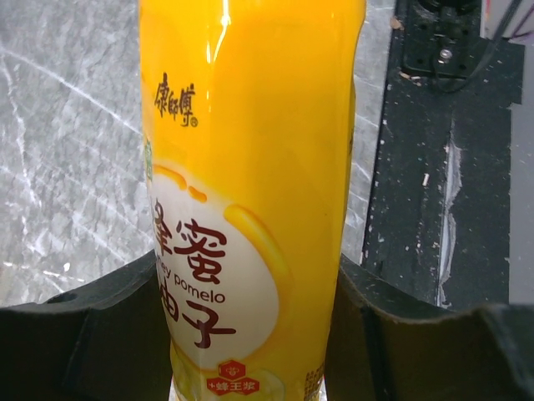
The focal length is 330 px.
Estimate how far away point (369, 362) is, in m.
0.066
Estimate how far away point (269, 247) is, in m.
0.068
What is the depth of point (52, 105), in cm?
33.5
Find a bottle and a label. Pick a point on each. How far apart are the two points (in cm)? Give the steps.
Bottle: at (247, 85), depth ≈ 5.6 cm
Label: at (218, 287), depth ≈ 7.2 cm
Offset across the image ≈ 3.9 cm
Depth offset = 7.2 - 5.6 = 1.6 cm
Distance = sqrt(offset across the image^2 + depth offset^2) = sqrt(3.9^2 + 1.6^2) = 4.2 cm
